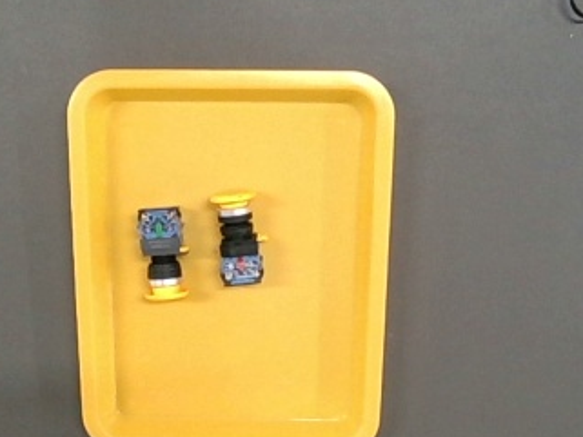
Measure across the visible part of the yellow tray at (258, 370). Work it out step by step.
True size ≈ 26.3 cm
Edge pixels: (75, 263), (385, 263)
Size in pixels = 385 - 75 = 310 px
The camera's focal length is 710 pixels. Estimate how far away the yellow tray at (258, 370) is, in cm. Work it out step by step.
Distance = focal length * true size / size in pixels = 710 * 26.3 / 310 = 60.2 cm
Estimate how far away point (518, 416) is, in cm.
64.5
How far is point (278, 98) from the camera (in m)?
0.58
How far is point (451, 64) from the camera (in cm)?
57.9
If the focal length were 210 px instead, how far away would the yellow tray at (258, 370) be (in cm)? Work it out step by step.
Distance = focal length * true size / size in pixels = 210 * 26.3 / 310 = 17.8 cm
